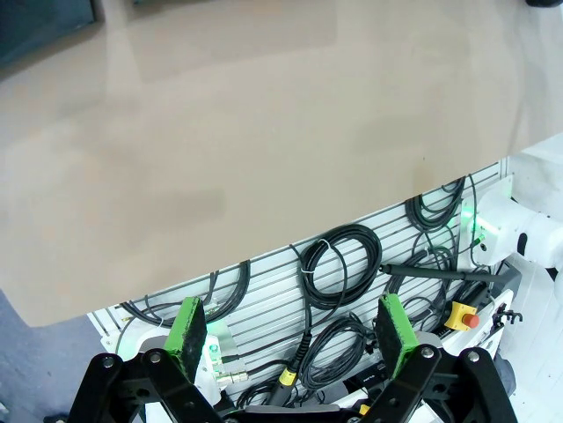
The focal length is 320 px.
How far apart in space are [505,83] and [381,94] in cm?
30.7

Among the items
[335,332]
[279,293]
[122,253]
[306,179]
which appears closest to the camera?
[122,253]

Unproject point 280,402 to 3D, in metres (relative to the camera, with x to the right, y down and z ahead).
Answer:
(-0.016, 0.417, 0.669)

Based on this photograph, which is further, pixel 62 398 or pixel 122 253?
pixel 62 398

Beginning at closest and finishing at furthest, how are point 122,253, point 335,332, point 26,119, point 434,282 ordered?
1. point 26,119
2. point 122,253
3. point 335,332
4. point 434,282

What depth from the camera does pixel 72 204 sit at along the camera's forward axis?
28.1 cm

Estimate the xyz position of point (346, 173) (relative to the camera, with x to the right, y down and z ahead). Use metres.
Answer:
(0.074, -0.064, 0.385)

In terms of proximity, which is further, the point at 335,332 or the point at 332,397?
the point at 332,397

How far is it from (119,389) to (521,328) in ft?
7.125

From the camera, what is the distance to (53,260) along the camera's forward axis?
0.290 m

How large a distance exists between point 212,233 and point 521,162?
171.6cm

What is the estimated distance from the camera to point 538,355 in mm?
1403

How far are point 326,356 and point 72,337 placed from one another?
3.828 feet

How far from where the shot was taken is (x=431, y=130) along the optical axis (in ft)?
1.351

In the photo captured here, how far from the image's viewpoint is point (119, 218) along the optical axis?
305 millimetres

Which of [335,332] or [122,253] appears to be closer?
[122,253]

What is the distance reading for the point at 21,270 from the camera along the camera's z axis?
277 millimetres

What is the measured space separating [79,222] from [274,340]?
0.465 metres

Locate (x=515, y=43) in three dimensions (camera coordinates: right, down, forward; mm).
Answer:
(443, -350, 420)

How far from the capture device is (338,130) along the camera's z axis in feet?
1.182

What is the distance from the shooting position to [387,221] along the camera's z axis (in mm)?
624

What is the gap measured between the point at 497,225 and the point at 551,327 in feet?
4.392

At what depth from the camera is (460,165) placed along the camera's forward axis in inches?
18.04
